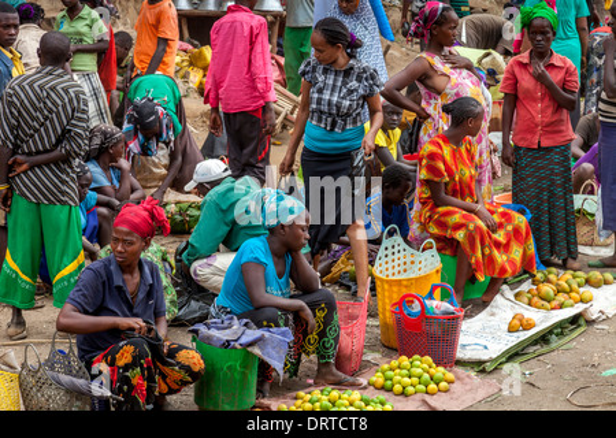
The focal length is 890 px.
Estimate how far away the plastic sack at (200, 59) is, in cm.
1130.5
